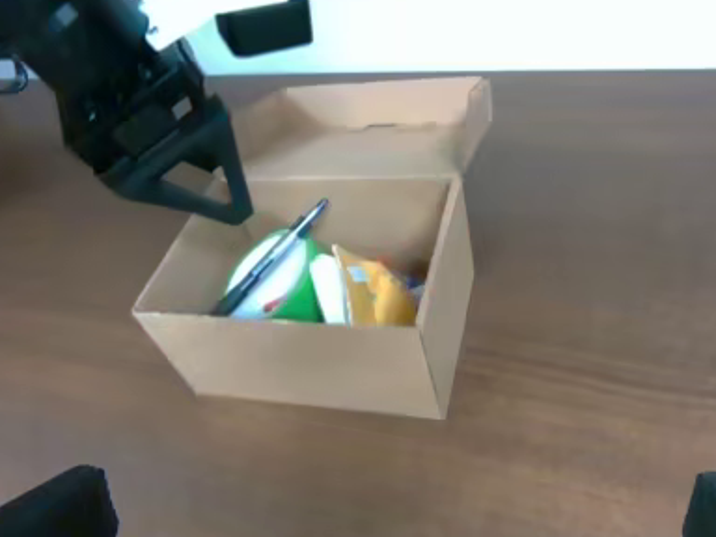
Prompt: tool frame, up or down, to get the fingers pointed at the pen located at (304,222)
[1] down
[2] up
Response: 1

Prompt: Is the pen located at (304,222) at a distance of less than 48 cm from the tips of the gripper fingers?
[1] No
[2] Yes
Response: 2

